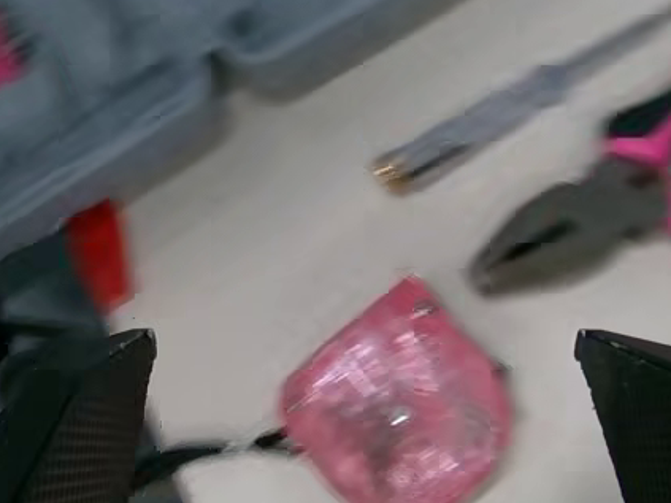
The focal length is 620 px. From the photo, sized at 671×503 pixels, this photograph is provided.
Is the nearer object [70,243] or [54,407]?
[54,407]

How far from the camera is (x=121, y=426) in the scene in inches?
3.21

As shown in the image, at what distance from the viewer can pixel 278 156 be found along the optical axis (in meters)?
0.207

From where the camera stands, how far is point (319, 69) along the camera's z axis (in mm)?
219

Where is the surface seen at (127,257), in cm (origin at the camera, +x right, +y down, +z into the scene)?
(-7.0, 0.2, 20.4)

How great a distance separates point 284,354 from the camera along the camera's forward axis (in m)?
0.178

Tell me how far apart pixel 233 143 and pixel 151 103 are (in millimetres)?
33

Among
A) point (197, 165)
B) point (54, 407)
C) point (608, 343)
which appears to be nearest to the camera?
point (54, 407)

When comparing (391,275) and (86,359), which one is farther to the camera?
(391,275)

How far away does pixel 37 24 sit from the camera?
0.251 metres

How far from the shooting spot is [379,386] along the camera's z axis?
0.168m

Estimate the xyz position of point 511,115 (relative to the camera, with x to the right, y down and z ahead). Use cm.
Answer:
(5.4, -4.2, 19.7)

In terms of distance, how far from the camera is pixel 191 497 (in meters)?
0.166

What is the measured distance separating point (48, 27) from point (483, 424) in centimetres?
22.4

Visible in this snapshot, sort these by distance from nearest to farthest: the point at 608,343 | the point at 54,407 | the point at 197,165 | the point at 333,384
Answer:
the point at 54,407, the point at 608,343, the point at 333,384, the point at 197,165

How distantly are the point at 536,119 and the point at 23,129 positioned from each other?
7.18 inches

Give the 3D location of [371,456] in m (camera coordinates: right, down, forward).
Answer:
(0.009, 0.055, 0.161)

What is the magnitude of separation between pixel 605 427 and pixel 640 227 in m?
0.097

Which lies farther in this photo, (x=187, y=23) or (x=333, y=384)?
(x=187, y=23)

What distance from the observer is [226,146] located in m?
0.212

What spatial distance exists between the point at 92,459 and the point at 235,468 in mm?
102

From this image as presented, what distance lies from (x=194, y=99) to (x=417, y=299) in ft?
0.341

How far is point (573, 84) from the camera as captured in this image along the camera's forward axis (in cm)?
19.7
